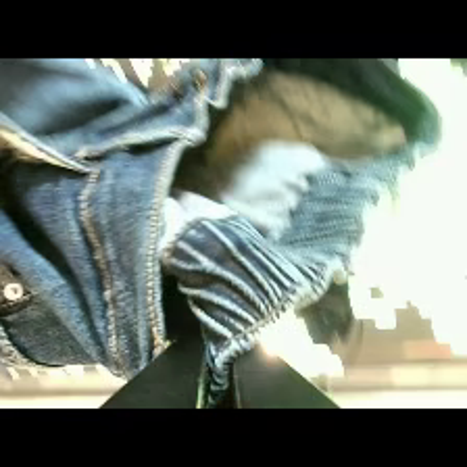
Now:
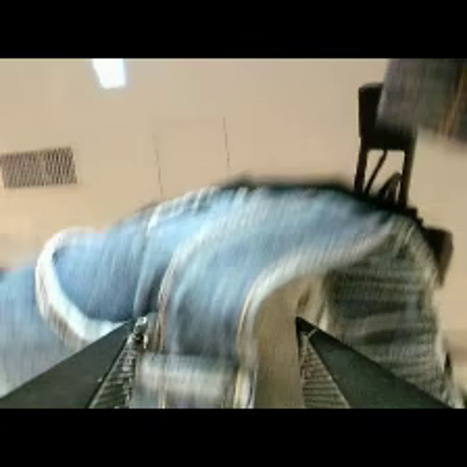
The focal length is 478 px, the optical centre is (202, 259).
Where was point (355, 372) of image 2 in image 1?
on the gripper
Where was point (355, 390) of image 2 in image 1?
on the gripper
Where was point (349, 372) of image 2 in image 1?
on the gripper
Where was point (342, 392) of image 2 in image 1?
on the gripper
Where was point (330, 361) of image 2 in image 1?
on the gripper
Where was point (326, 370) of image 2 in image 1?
on the gripper
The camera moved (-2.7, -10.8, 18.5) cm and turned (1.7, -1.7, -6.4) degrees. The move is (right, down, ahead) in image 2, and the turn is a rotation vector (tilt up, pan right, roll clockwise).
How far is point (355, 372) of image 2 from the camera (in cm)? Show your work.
In image 1: it moves with the camera, so can't triangulate
Depth ~ 12.2 cm
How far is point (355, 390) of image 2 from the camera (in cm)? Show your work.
In image 1: it moves with the camera, so can't triangulate
Depth ~ 11.6 cm
